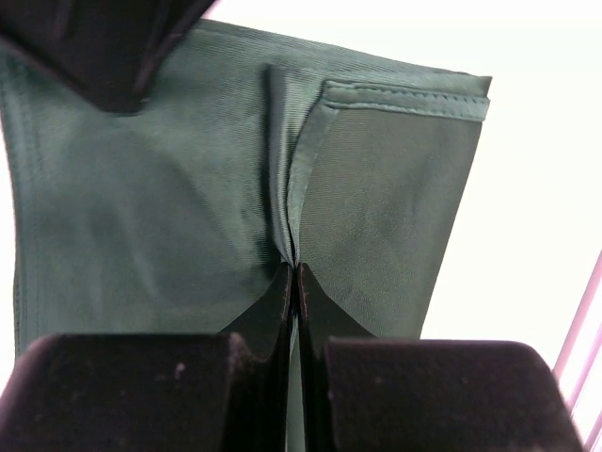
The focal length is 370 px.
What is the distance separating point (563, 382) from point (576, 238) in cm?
10.0

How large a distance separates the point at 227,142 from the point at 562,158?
14.7 cm

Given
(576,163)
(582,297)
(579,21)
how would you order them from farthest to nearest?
(582,297)
(576,163)
(579,21)

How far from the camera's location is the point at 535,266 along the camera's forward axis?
0.603 feet

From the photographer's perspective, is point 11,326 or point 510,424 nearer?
point 510,424

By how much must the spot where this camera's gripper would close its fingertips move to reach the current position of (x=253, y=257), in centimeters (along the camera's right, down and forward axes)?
(-1.6, -0.6, 0.0)

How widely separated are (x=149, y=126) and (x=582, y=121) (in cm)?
17.7

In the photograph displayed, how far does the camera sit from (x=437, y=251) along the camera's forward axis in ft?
0.548

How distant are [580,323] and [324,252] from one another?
0.533ft

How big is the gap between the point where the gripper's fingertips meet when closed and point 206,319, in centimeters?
4.3

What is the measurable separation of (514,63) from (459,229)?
70 millimetres

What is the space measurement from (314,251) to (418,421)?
0.400 ft

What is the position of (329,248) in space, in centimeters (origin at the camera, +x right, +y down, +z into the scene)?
(1.1, 0.8, 15.3)

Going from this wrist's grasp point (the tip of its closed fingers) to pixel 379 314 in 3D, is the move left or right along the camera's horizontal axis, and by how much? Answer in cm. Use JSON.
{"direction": "right", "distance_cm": 3.9}

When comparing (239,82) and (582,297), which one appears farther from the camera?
(582,297)

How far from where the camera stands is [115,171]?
5.05 inches

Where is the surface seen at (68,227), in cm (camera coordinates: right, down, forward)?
(-8.5, 0.0, 13.2)

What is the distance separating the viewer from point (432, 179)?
152mm

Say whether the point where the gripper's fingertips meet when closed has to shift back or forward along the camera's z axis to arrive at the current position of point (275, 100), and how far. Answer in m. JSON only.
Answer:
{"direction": "back", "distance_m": 0.019}

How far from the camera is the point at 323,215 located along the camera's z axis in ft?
0.483

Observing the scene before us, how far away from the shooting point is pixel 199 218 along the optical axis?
140 millimetres

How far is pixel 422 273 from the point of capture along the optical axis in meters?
0.169

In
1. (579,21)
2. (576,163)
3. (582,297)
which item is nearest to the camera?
(579,21)

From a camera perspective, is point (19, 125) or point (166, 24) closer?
point (166, 24)

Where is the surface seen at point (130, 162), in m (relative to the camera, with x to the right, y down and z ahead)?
(-0.060, -0.023, 0.128)

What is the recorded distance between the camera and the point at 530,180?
0.164 meters

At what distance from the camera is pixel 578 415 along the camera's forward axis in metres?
0.236
